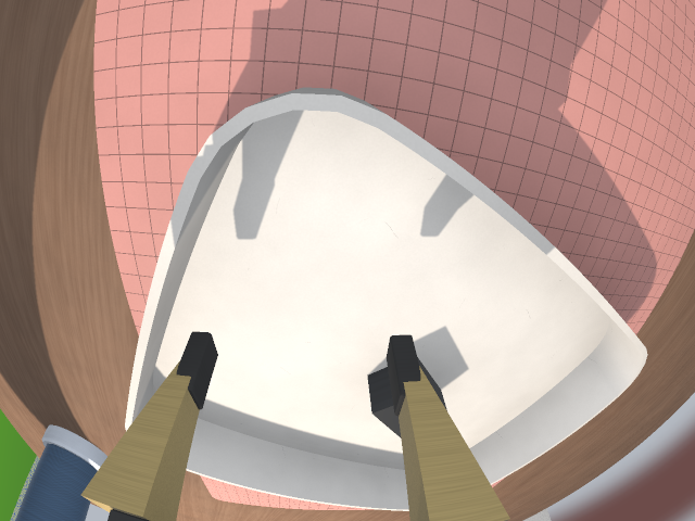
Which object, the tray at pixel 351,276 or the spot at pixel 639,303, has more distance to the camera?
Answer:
spot at pixel 639,303
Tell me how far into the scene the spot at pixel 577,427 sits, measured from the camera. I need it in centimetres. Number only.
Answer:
17.2
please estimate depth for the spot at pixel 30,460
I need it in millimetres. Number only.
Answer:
922
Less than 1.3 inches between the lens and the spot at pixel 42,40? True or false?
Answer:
false
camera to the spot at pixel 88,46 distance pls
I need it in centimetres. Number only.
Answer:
8.1
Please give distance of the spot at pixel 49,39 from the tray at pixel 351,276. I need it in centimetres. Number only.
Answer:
17.1
